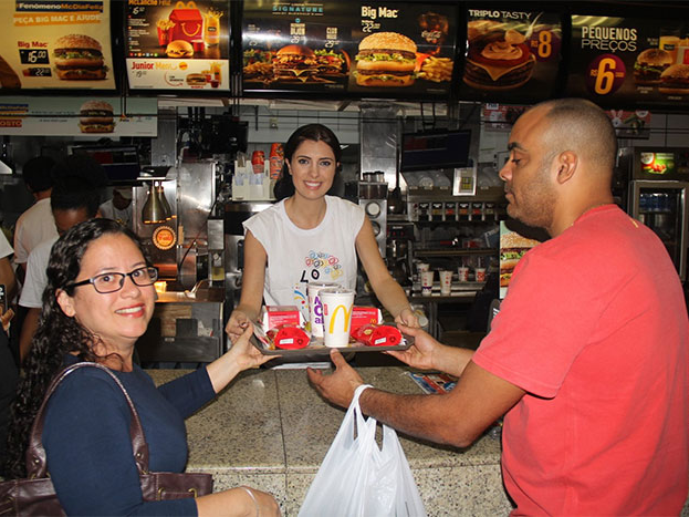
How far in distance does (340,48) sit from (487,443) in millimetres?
3637

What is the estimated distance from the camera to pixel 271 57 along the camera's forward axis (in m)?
4.69

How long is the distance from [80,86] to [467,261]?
4912 mm

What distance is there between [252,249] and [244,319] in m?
0.73

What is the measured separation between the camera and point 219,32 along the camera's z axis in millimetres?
4650

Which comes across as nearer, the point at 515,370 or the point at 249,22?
the point at 515,370

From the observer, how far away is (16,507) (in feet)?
4.19

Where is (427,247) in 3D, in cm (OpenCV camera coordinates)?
(105, -14, 732)

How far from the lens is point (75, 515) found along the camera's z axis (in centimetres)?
122

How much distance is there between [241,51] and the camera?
15.3 feet

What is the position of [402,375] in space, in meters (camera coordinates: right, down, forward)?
(0.26, 0.54, 2.66)

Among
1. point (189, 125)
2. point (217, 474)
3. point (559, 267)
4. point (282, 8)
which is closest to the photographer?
point (559, 267)

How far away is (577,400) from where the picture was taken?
1346mm

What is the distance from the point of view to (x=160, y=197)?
5.90 m

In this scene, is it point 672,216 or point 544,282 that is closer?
point 544,282

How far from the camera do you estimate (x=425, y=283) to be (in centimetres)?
689

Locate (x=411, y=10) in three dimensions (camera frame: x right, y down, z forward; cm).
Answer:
(55, -204, 475)

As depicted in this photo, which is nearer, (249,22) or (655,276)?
(655,276)

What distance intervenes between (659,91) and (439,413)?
5.00 metres

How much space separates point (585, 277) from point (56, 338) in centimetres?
130

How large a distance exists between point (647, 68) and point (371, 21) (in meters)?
2.53

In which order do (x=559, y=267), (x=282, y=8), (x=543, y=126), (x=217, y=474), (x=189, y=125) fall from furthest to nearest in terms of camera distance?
(x=189, y=125) > (x=282, y=8) > (x=217, y=474) > (x=543, y=126) > (x=559, y=267)

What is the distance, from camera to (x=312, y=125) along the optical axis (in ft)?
10.0
